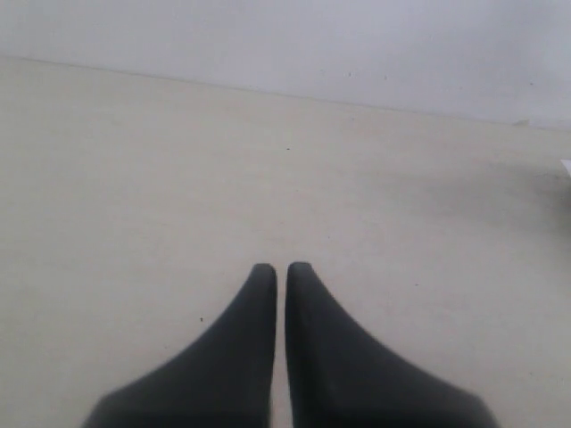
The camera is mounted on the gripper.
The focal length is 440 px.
What's the distance from my viewpoint to the spot at (330, 316)? Give it in cm.
9
distance from camera to the spot at (412, 138)? Give it in cm.
61
Depth of the spot at (491, 13) from the viewer? Give it in cm.
58
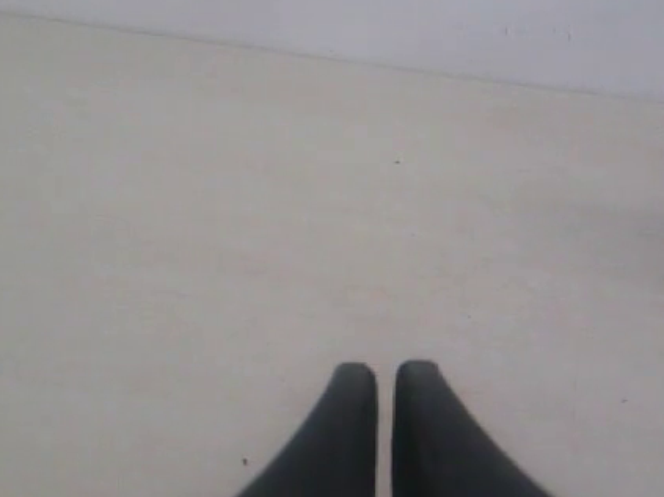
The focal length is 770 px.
What's the distance from my viewpoint to the spot at (636, 240)? Give it in cm.
48
distance from camera to the spot at (273, 185)? Give it in cm.
49
Depth of the spot at (87, 278) from the viewer? Give it in cm.
40
